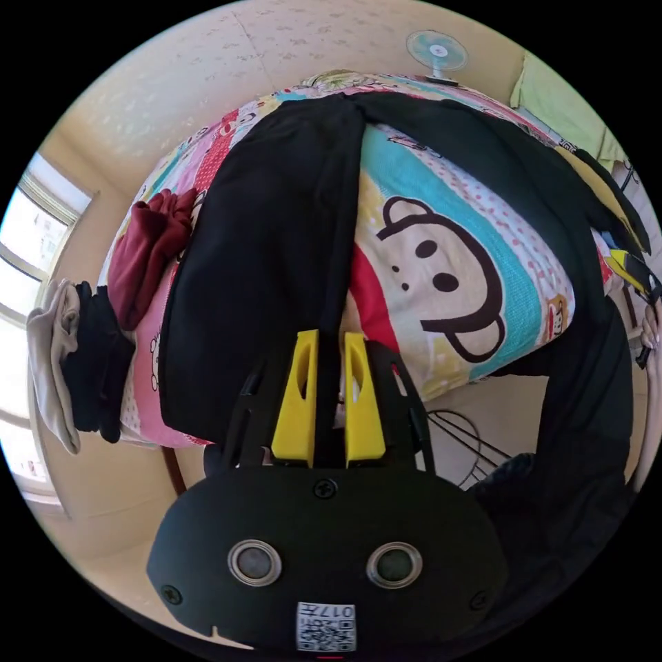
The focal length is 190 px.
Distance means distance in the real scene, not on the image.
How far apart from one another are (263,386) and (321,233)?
0.514 feet

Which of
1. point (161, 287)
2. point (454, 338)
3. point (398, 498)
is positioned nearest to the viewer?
point (398, 498)

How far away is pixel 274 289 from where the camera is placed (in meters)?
0.17

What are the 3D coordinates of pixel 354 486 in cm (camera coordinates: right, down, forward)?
(0.6, 4.3, 4.7)

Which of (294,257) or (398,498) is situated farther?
(294,257)

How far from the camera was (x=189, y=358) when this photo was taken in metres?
0.17

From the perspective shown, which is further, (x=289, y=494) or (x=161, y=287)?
(x=161, y=287)

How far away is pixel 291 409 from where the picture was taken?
0.248 feet

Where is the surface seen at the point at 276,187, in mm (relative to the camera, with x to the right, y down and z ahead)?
(-69, -185, 189)

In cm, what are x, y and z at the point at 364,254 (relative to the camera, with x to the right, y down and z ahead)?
(2.7, -7.4, 15.9)

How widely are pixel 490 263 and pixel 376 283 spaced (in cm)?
11.4

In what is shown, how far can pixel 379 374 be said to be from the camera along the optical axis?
9.3cm

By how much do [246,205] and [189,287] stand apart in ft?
0.39

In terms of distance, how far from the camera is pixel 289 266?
0.563 ft

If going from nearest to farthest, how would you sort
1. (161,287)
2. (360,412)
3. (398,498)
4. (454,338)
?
1. (398,498)
2. (360,412)
3. (454,338)
4. (161,287)

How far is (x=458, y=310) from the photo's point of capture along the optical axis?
5.39 inches

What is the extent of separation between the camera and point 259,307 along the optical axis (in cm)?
16.6

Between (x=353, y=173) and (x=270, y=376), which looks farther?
(x=353, y=173)

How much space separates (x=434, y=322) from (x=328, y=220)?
143 mm

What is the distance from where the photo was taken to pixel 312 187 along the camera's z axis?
0.617 ft

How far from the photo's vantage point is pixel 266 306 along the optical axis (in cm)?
16.5

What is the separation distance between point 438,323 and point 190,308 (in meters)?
0.24

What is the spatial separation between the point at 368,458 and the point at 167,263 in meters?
0.36
